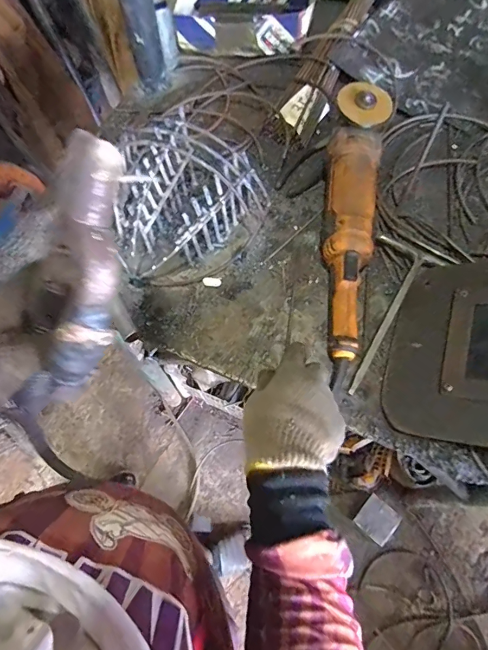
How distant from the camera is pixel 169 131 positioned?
496mm

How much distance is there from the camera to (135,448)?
51.42 inches

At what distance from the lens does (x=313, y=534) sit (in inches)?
12.51

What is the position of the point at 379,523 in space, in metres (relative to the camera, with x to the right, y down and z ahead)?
(0.368, 0.541, 1.086)

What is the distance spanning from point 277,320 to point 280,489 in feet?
0.736

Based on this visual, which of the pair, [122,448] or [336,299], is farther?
[122,448]

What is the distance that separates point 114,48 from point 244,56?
0.614 meters

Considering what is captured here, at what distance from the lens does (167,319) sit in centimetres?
50.9

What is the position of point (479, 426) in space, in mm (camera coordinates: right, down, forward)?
(230, 99, 390)

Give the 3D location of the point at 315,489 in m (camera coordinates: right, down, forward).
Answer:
(0.061, 0.142, 0.342)

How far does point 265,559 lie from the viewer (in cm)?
32.3

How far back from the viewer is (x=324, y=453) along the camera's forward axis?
1.205 feet

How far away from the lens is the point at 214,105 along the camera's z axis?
26.47 inches

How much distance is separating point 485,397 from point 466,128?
0.447 m

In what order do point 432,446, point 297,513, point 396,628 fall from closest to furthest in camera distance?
point 297,513
point 432,446
point 396,628

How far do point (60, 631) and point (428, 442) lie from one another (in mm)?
356

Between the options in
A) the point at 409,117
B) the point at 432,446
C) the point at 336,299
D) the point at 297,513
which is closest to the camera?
the point at 297,513

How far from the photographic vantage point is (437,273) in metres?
0.495

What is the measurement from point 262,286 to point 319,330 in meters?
0.097

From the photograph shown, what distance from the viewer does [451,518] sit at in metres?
1.156

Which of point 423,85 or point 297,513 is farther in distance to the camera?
point 423,85

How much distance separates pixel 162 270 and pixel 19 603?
394 mm

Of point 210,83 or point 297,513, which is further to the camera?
point 210,83
